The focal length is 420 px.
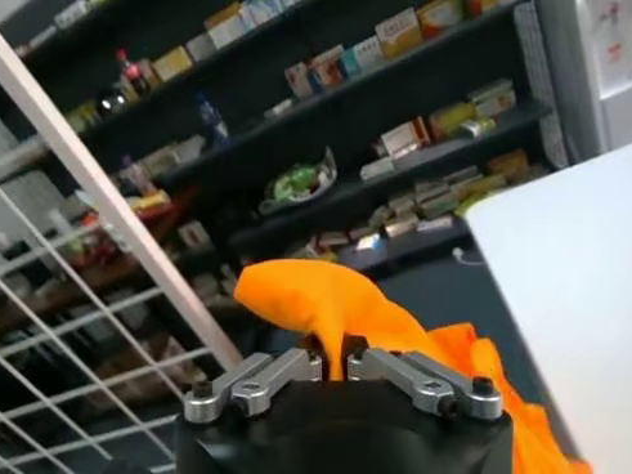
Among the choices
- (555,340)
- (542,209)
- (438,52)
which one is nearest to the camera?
(555,340)

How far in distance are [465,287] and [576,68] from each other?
0.82 metres

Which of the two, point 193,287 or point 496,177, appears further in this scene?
point 193,287

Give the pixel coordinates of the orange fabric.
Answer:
(331, 311)

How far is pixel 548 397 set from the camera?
13.57 inches

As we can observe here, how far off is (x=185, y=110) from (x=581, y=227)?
5.679ft

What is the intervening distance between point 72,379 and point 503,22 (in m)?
2.50

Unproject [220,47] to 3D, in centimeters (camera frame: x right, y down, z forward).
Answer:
(-33.2, -66.0, 146.7)

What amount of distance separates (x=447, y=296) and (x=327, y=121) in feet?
2.87

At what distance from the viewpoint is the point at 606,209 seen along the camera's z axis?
18.81 inches

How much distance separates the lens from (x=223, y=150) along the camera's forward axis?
166.3 cm

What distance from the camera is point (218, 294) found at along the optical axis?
7.134 feet

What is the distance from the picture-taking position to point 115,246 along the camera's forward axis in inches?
54.08

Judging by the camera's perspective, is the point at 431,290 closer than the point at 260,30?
No

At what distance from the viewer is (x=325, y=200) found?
5.710 ft

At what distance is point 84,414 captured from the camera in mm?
1967

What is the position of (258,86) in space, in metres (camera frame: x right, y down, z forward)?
(-0.247, -0.636, 1.796)

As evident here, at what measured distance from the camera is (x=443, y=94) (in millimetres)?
1730
